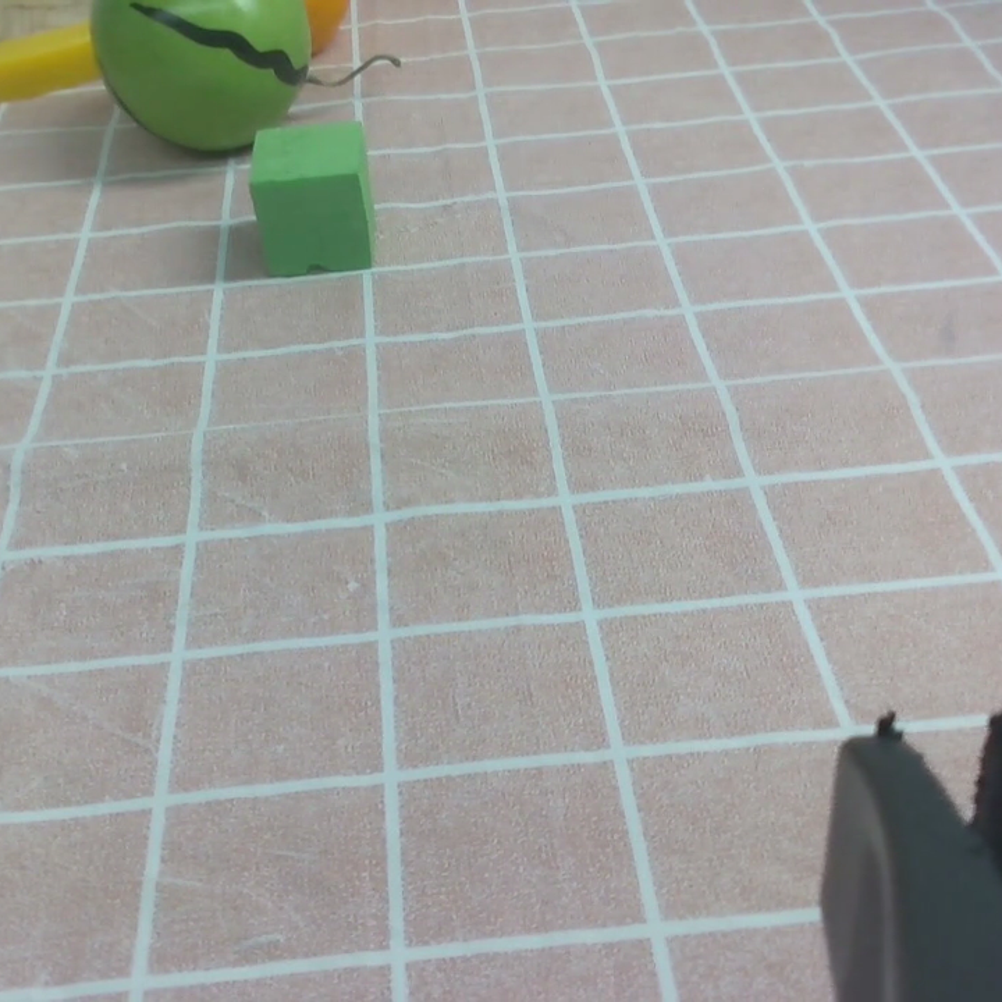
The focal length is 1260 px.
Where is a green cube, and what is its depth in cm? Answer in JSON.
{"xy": [313, 198], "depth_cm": 39.6}
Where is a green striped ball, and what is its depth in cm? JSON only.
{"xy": [202, 70], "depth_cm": 44.0}
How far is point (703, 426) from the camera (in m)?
0.342
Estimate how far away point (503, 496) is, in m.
0.326
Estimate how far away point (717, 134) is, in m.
0.462
